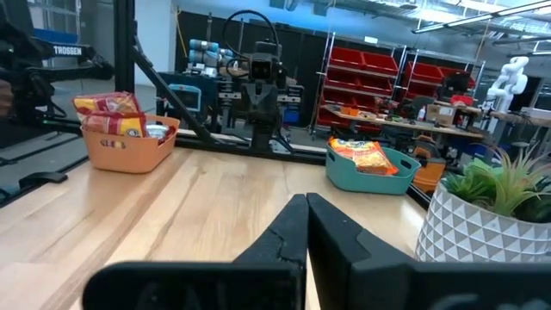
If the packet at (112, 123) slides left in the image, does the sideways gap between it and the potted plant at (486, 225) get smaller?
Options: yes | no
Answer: no
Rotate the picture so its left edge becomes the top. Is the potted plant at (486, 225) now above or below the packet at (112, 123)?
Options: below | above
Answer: below
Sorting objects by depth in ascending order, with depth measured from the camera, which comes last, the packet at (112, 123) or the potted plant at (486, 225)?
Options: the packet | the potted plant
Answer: the packet
